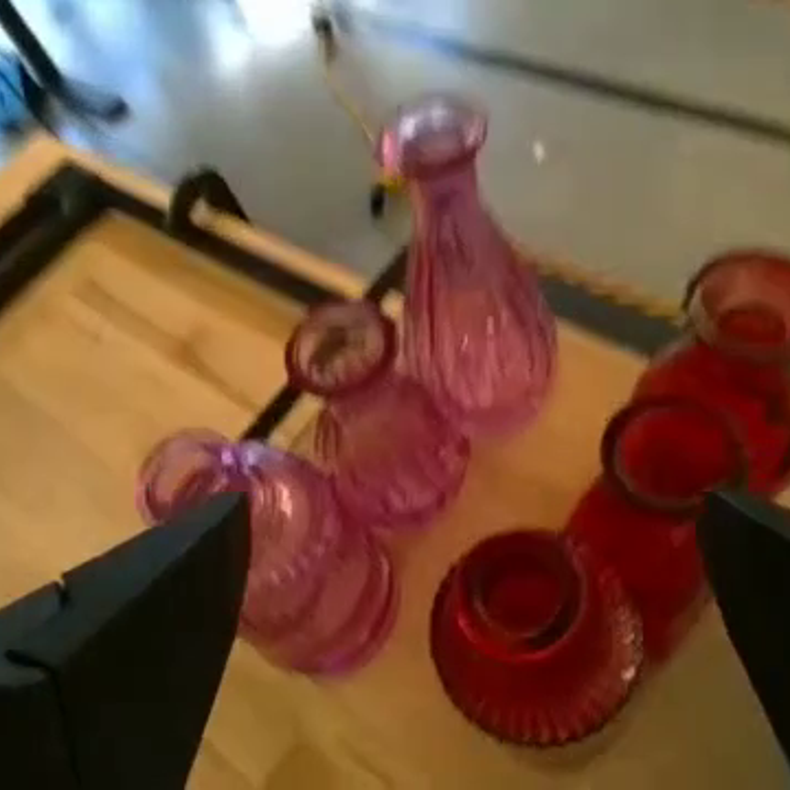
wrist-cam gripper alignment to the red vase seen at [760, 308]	97 mm right; 4 mm up.
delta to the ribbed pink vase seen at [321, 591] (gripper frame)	40 mm left; 86 mm down; 99 mm forward.
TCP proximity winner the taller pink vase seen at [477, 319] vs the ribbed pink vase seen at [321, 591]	The ribbed pink vase.
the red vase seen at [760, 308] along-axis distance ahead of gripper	119 mm.
